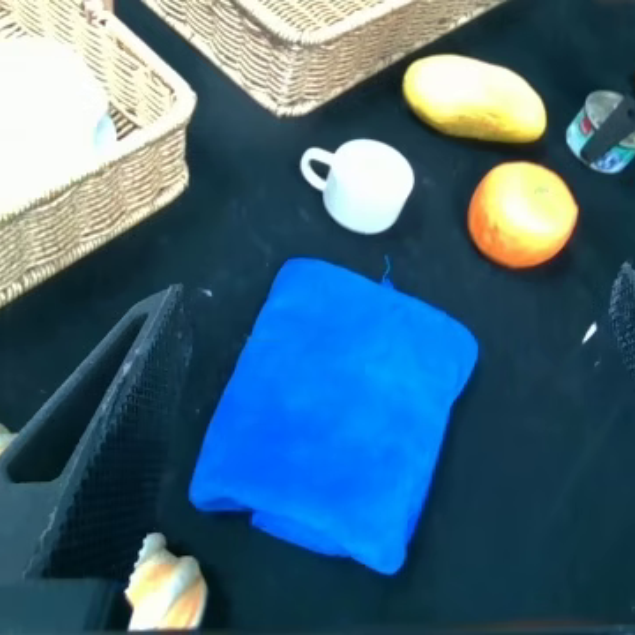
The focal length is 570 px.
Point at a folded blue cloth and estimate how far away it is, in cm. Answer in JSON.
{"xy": [337, 410], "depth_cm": 28.9}
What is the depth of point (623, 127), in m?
0.439
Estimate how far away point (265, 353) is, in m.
0.304
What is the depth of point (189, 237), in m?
0.356
